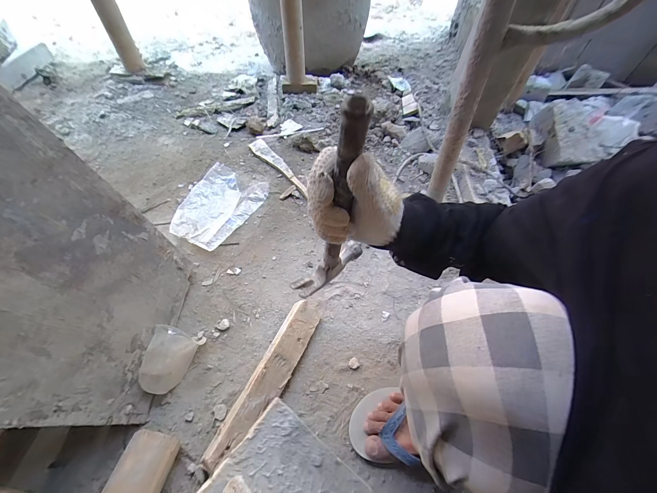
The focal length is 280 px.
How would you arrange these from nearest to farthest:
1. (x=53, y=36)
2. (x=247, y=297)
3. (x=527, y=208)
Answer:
(x=527, y=208)
(x=247, y=297)
(x=53, y=36)

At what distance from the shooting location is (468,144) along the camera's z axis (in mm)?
807

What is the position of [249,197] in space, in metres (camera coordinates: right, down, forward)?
(-0.213, -0.133, 0.754)

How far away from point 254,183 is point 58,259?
0.515 meters

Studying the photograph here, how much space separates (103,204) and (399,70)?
125.9 centimetres

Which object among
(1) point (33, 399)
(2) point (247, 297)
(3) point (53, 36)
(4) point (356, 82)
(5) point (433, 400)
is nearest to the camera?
(5) point (433, 400)

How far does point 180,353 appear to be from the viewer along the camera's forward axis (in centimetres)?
50.1

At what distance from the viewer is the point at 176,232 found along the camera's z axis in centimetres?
68.1

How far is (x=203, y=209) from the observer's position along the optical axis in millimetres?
737

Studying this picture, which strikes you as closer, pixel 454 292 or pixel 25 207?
pixel 454 292

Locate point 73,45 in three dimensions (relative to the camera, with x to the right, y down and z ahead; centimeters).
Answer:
(-130.9, -103.0, 144.2)

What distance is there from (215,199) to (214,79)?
692 mm

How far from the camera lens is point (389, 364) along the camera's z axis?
0.536m

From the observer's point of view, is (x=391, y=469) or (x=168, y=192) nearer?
(x=391, y=469)

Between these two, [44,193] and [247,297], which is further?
[247,297]

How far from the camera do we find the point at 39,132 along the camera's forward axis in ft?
1.053

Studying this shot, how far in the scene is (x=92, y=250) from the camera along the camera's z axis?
0.388 m

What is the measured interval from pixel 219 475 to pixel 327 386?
29.1 centimetres

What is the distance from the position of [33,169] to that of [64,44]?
1.815 meters

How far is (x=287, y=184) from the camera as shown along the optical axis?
800 mm

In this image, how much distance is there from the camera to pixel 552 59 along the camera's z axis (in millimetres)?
933

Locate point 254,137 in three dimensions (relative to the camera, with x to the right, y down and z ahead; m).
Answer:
(-0.238, -0.352, 0.909)
